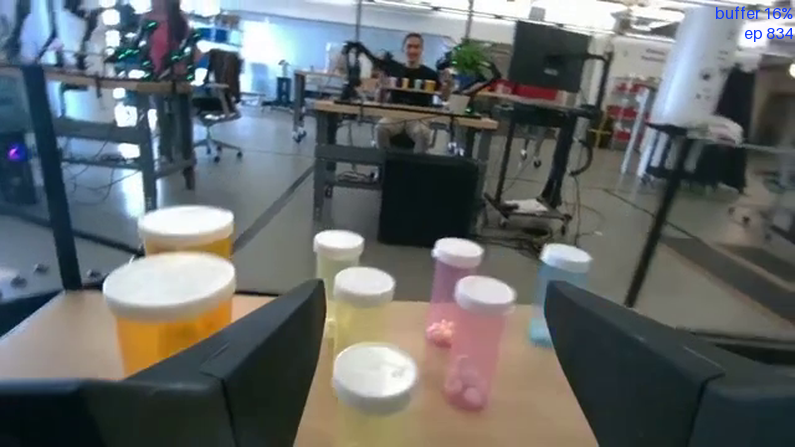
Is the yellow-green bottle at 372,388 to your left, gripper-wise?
yes
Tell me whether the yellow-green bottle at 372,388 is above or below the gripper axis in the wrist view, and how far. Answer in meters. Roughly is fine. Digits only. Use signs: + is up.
-0.03
